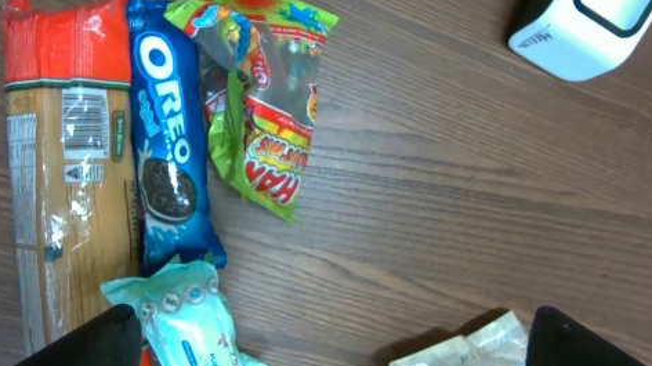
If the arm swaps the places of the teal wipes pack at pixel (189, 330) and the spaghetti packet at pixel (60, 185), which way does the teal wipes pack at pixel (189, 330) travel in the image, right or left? left
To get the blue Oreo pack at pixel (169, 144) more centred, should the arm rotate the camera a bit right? no
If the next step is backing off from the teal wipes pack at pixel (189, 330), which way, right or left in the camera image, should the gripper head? right
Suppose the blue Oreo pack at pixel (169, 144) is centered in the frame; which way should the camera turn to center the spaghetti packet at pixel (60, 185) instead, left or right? left
